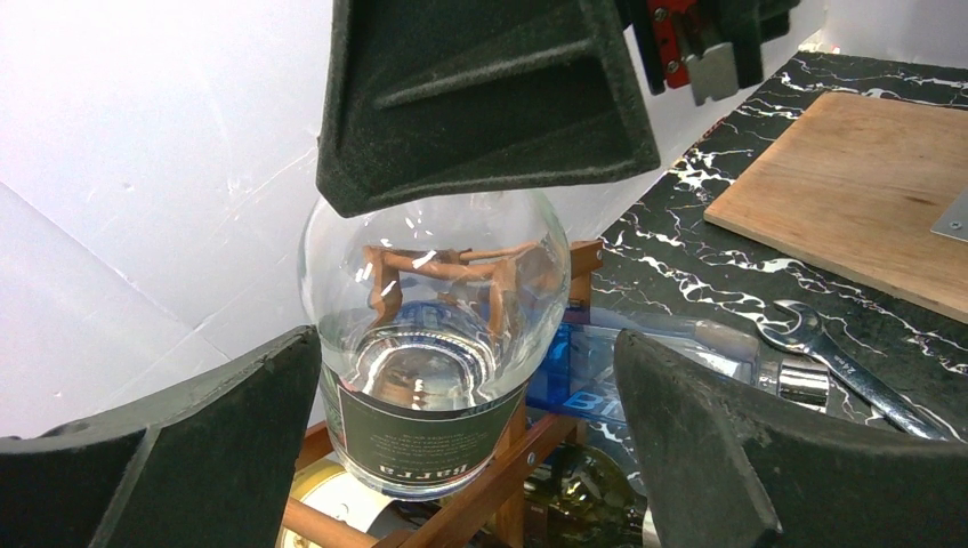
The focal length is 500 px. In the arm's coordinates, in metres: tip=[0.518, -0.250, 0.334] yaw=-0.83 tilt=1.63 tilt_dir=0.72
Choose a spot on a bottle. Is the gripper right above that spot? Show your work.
Bottle: at (435, 276)
Where the gripper would land: (467, 337)
Offset right in the image ≈ -0.001 m
Offset up in the image ≈ 0.008 m
Image right, in the arm's axes = (cos(yaw), sin(yaw)) = (cos(-0.83), sin(-0.83)) = (0.675, -0.738)
Image up, in the arm's axes = (-sin(yaw), cos(yaw)) = (0.738, 0.675)
Move = offset right × image right + offset up × image up = -0.001 × (0.675, -0.738) + 0.008 × (0.738, 0.675) = (0.005, 0.006) m
Target = tip + move = (0.518, -0.250) + (0.005, 0.006) = (0.523, -0.244) m
Length of the move = √(0.005² + 0.006²) = 0.008 m
Lined up (within 0.02 m)? 0.008 < 0.02, so yes
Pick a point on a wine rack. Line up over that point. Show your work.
Wine rack: at (489, 499)
Where the gripper would land: (467, 337)
Offset right in the image ≈ -0.042 m (measured in the arm's xy plane; from this camera angle, the point appears right of the landing spot)
Offset up in the image ≈ -0.003 m
Image right, in the arm's axes = (cos(yaw), sin(yaw)) = (cos(-0.83), sin(-0.83)) = (0.675, -0.738)
Image up, in the arm's axes = (-sin(yaw), cos(yaw)) = (0.738, 0.675)
Move = offset right × image right + offset up × image up = -0.042 × (0.675, -0.738) + (-0.003) × (0.738, 0.675) = (-0.031, 0.029) m
Target = tip + move = (0.518, -0.250) + (-0.031, 0.029) = (0.487, -0.221) m
Length of the move = √((-0.031)² + 0.029²) = 0.042 m
Lined up to begin with (within 0.02 m)? 0.042 ≥ 0.02, so no
